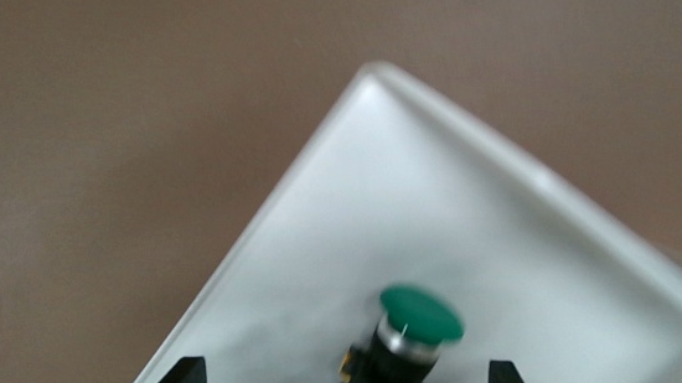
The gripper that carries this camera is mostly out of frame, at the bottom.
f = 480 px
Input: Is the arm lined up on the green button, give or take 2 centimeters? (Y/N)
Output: N.
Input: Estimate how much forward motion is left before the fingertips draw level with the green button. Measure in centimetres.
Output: 8.8 centimeters.
